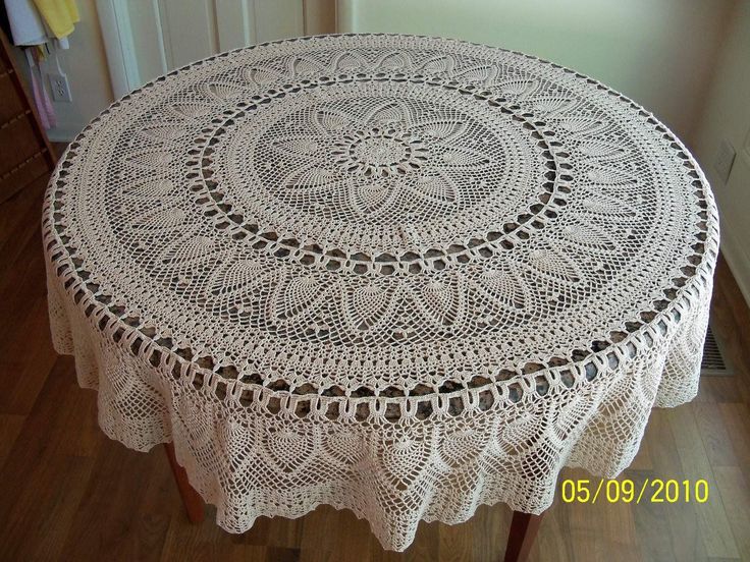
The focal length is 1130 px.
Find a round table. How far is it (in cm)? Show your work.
Pixel: (379, 274)
Opposite edges: (48, 269), (710, 284)
Apparent span = sqrt((710 - 48)^2 + (284 - 269)^2) = 662 px
True span ≈ 102.0 cm
Distance from the camera = focal length * true span / apparent span = 1130 * 102.0 / 662 = 174.1 cm
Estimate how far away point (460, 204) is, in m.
1.858
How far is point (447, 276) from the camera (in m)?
1.720
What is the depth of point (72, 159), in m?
1.973
